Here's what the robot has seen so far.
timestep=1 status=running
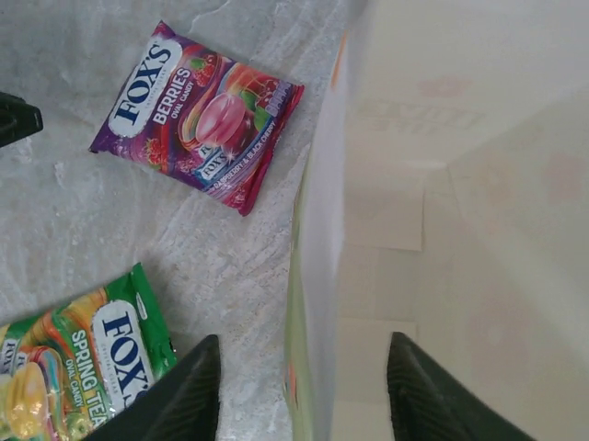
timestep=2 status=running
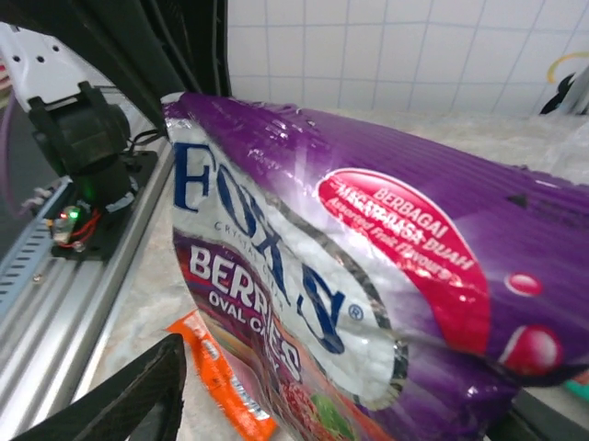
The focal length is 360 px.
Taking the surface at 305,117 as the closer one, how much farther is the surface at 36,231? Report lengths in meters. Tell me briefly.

Roughly 0.361 meters.

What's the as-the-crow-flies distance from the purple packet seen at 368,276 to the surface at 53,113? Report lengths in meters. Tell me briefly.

roughly 0.403 meters

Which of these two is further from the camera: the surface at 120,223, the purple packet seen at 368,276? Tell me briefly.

Looks like the surface at 120,223.

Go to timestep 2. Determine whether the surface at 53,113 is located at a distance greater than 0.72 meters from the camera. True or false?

false

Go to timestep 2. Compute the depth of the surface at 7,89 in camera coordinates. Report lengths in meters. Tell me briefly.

Its depth is about 0.565 meters.

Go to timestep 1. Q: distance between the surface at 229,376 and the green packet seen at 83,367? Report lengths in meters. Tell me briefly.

Roughly 0.112 meters.

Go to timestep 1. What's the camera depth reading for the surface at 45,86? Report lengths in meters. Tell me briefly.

Roughly 0.332 meters from the viewpoint.

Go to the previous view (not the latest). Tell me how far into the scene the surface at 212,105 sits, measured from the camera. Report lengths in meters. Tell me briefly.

I'd say 0.304 meters.

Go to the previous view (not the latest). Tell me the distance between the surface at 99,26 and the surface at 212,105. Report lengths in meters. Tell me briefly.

It's about 0.155 meters.

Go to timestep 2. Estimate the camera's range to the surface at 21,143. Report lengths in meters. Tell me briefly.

Around 0.570 meters.

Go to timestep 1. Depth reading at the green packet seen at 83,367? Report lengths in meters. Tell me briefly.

The camera is 0.270 meters from the green packet seen at 83,367.

